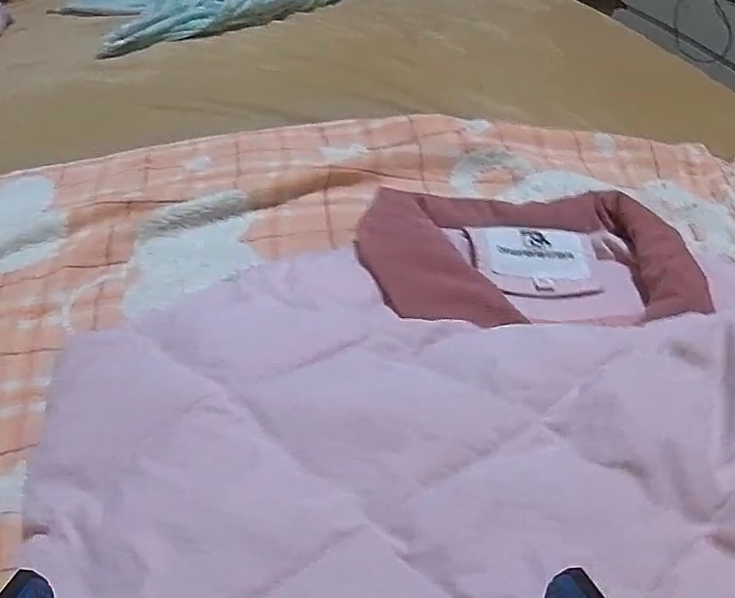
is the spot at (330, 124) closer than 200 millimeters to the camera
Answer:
nope
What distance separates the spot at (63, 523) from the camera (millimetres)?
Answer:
177 millimeters
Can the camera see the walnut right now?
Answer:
nope
